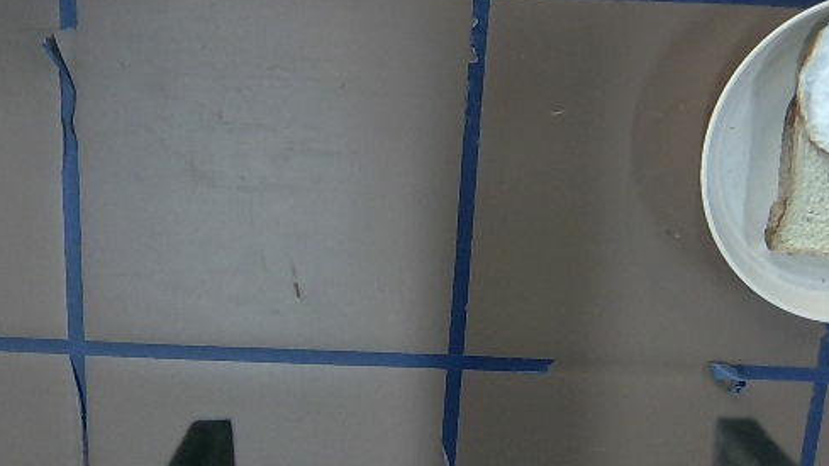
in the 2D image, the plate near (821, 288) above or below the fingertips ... Above.
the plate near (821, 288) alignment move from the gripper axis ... Right: 25 centimetres / down: 6 centimetres.
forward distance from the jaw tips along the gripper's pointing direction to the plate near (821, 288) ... 33 centimetres.
